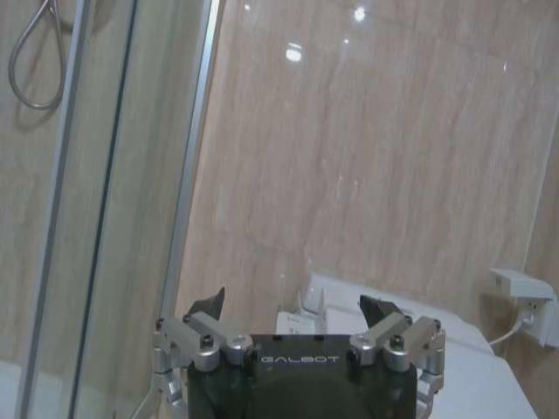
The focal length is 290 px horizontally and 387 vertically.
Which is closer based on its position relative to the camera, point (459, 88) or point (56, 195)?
point (56, 195)

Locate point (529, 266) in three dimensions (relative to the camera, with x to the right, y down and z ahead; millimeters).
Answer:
(786, 127, 878)

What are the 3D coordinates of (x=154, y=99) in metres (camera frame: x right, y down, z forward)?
(-0.272, -0.184, 0.606)

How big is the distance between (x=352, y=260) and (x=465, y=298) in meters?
0.382

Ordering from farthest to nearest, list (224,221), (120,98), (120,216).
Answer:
1. (224,221)
2. (120,216)
3. (120,98)

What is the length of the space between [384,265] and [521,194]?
0.472 meters

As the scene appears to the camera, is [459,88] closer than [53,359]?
No

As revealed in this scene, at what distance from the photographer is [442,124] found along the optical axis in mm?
881

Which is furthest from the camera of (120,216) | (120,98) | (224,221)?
(224,221)

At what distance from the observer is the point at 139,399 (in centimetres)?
82.4

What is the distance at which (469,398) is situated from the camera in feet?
1.776

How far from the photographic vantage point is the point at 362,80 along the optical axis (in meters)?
0.871

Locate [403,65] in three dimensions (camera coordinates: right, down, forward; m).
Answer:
(0.383, -0.345, 0.872)

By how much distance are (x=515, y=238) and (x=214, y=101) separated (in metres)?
1.007

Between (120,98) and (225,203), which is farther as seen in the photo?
(225,203)

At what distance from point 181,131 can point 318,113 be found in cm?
40.8

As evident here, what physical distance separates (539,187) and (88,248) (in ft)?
3.998

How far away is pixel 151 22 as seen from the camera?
0.528m

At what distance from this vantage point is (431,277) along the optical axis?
0.892 m

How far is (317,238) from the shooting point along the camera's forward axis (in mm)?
878

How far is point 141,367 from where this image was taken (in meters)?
0.807

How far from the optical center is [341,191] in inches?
34.62

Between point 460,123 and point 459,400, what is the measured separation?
63.0cm
